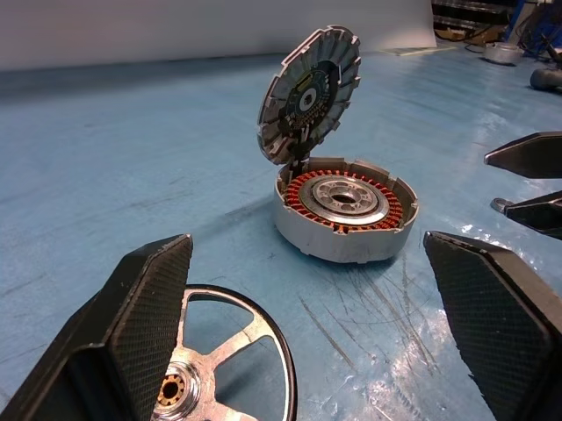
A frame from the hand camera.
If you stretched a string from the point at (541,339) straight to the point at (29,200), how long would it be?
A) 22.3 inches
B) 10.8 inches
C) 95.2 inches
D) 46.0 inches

B

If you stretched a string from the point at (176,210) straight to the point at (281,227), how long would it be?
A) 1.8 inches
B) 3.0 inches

B

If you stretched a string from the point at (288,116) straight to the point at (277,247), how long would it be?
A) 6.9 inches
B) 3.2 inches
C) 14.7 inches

B

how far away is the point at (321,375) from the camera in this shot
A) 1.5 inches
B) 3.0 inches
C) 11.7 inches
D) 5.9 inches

D

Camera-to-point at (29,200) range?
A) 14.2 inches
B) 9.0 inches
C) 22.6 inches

B

